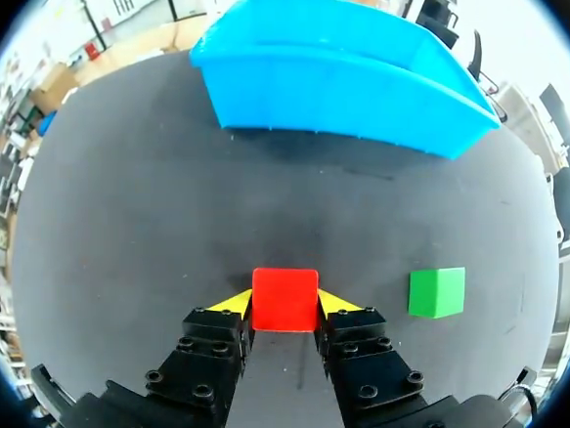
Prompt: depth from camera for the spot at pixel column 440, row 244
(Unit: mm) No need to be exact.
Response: 126 mm

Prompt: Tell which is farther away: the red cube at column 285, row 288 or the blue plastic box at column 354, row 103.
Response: The blue plastic box

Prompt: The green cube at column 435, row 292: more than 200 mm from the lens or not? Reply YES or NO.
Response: NO

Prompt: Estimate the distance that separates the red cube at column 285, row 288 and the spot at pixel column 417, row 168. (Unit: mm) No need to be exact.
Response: 143 mm

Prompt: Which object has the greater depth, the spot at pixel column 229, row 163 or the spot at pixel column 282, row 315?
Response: The spot at pixel column 229, row 163

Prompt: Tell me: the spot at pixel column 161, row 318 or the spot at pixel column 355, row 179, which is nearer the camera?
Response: The spot at pixel column 161, row 318

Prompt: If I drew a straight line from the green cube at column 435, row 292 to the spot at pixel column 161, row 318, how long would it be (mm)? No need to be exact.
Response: 168 mm

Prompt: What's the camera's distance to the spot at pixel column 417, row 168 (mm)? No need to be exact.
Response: 144 mm

